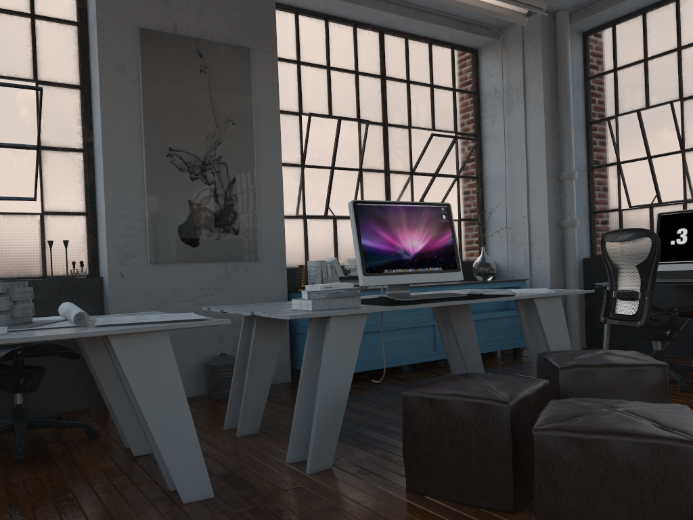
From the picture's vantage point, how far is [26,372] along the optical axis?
3.13 m

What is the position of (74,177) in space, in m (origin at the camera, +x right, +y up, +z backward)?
(-1.93, 0.70, -4.25)

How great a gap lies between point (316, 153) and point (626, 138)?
294cm

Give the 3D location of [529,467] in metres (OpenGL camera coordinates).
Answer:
(0.66, -0.69, -2.18)

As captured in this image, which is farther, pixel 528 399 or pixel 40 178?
pixel 40 178

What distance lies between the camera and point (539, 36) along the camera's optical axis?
5.72 m

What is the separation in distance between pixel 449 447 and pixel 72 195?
3.31m

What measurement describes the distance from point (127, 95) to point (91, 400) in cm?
212

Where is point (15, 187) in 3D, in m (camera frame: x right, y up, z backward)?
(-2.35, 0.64, -4.26)

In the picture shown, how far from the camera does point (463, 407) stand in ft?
7.13

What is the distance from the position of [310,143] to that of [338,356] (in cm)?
296

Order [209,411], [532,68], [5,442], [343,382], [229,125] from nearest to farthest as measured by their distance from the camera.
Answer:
[343,382] < [5,442] < [209,411] < [229,125] < [532,68]

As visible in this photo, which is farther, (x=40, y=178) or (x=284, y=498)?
(x=40, y=178)

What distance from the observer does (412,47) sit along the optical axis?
594 centimetres

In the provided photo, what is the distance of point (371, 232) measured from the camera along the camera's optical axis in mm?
3287

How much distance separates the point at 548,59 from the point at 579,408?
15.6ft

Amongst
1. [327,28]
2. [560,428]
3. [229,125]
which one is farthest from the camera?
[327,28]

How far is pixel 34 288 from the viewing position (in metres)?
3.96

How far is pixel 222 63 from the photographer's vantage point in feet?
14.8

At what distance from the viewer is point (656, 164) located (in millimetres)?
5529

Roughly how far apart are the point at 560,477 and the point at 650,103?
4894 mm

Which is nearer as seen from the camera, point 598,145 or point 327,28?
point 327,28

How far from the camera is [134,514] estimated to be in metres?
2.23
